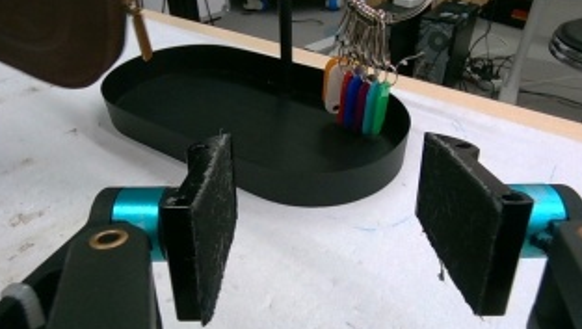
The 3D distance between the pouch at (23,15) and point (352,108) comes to 9 inches.
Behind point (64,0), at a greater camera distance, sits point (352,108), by 5 inches.
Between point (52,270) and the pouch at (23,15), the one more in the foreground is point (52,270).
